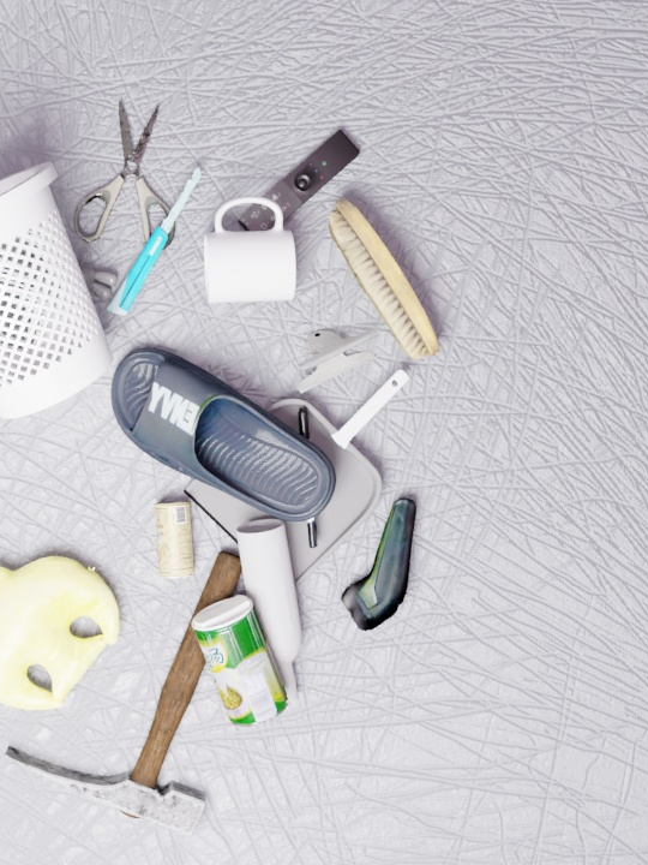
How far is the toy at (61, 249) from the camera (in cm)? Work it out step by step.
Edges: (31, 232), (115, 294)
Physical size across the view ~ 11.2 cm
Size in pixels = sqrt((115 - 31)**2 + (294 - 232)**2) = 104 px
Focal length ~ 1100 px
Distance from the camera = focal length * physical size / size in pixels = 1100 * 11.2 / 104 = 118.5 cm
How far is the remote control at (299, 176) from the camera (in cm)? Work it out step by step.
Edges: (227, 229), (349, 134)
Physical size across the view ~ 16.7 cm
Size in pixels = sqrt((349 - 227)**2 + (229 - 134)**2) = 155 px
Distance from the camera = focal length * physical size / size in pixels = 1100 * 16.7 / 155 = 118.5 cm
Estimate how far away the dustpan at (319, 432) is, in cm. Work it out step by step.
Edges: (234, 540), (407, 374)
Physical size across the view ~ 26.0 cm
Size in pixels = sqrt((407 - 234)**2 + (540 - 374)**2) = 240 px
Distance from the camera = focal length * physical size / size in pixels = 1100 * 26.0 / 240 = 119.2 cm
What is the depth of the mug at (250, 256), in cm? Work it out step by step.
Edges: (250, 196), (250, 302)
Physical size across the view ~ 11.2 cm
Size in pixels = 302 - 196 = 106 px
Distance from the camera = focal length * physical size / size in pixels = 1100 * 11.2 / 106 = 116.2 cm
